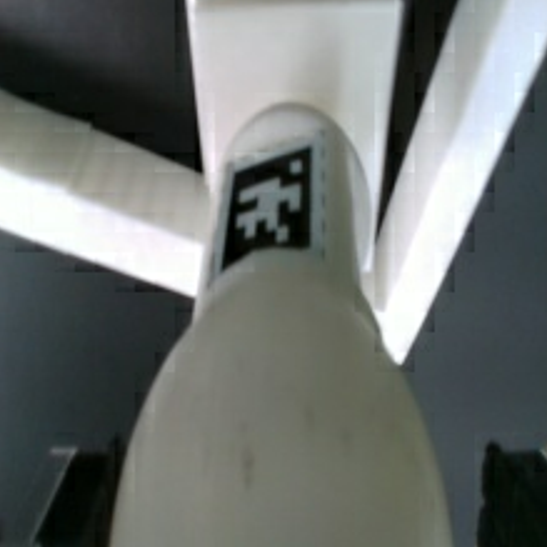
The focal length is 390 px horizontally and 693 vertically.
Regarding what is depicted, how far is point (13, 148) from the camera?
173mm

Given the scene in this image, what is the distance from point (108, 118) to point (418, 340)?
189 mm

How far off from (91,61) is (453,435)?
0.263m

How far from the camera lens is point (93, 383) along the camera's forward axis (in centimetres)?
26.6

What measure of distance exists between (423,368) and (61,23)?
22.7 cm

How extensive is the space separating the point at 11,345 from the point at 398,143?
244mm

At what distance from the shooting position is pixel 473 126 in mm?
154

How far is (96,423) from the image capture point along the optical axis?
282mm

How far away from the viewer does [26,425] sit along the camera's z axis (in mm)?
284

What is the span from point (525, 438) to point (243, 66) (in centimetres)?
25.9

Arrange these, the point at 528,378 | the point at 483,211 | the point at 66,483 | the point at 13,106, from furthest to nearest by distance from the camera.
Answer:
the point at 528,378
the point at 483,211
the point at 13,106
the point at 66,483

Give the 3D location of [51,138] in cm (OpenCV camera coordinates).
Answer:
(-10.1, -3.5, 18.1)

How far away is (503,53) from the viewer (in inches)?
5.59

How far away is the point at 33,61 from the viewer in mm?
180

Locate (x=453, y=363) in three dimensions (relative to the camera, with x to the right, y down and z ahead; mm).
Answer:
(115, 32, 253)

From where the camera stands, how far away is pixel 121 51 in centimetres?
17.8

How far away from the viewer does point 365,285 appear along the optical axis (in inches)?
7.87

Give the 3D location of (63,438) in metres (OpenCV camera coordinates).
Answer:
(-0.152, 0.067, 0.289)

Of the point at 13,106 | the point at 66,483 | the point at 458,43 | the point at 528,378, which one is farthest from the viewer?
the point at 528,378

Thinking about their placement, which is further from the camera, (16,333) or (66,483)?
(16,333)

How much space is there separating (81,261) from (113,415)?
8.0cm

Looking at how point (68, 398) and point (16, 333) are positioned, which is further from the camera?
point (68, 398)

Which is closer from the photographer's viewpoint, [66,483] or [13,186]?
[66,483]
